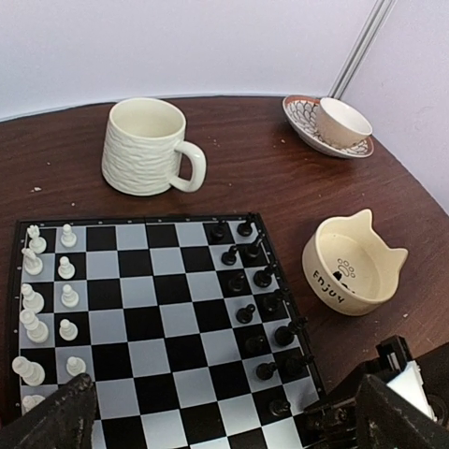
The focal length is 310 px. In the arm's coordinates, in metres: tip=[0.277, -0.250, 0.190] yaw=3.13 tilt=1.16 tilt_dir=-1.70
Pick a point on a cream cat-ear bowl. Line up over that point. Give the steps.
Cream cat-ear bowl: pixel (351, 267)
Spot straight below the gripper: (170, 432)
Gap right in the image ≈ 0.214 m
Gap up in the image ≈ 0.201 m
Image right, in the arm's axes = (cos(yaw), sin(yaw)) = (cos(3.13), sin(3.13)) = (-1.000, 0.012)
Image up, in the arm's axes = (-sin(yaw), cos(yaw)) = (-0.012, -1.000)
Move = gap right × image right + gap up × image up = 0.214 × (-1.000, 0.012) + 0.201 × (-0.012, -1.000) = (-0.216, -0.198) m
New position = tip + move = (0.277, -0.250) + (-0.216, -0.198) = (0.061, -0.448) m
Length of the move = √((-0.216)² + (-0.198)²) = 0.293 m
Already lined up (within 0.02 m)? 0.293 ≥ 0.02, so no
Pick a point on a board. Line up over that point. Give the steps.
Board: pixel (160, 340)
Spot straight below the gripper: (170, 432)
Gap right in the image ≈ -0.015 m
Gap up in the image ≈ 0.079 m
Image right, in the arm's axes = (cos(yaw), sin(yaw)) = (cos(3.13), sin(3.13)) = (-1.000, 0.012)
Image up, in the arm's axes = (-sin(yaw), cos(yaw)) = (-0.012, -1.000)
Move = gap right × image right + gap up × image up = -0.015 × (-1.000, 0.012) + 0.079 × (-0.012, -1.000) = (0.014, -0.079) m
New position = tip + move = (0.277, -0.250) + (0.014, -0.079) = (0.291, -0.329) m
Length of the move = √(0.014² + (-0.079)²) = 0.080 m
Already lined up (within 0.02 m)? 0.080 ≥ 0.02, so no
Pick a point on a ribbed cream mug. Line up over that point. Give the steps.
Ribbed cream mug: pixel (145, 147)
Spot straight below the gripper: (170, 432)
Gap right in the image ≈ -0.063 m
Gap up in the image ≈ 0.256 m
Image right, in the arm's axes = (cos(yaw), sin(yaw)) = (cos(3.13), sin(3.13)) = (-1.000, 0.012)
Image up, in the arm's axes = (-sin(yaw), cos(yaw)) = (-0.012, -1.000)
Move = gap right × image right + gap up × image up = -0.063 × (-1.000, 0.012) + 0.256 × (-0.012, -1.000) = (0.060, -0.257) m
New position = tip + move = (0.277, -0.250) + (0.060, -0.257) = (0.337, -0.507) m
Length of the move = √(0.060² + (-0.257)²) = 0.264 m
Already lined up (within 0.02 m)? 0.264 ≥ 0.02, so no
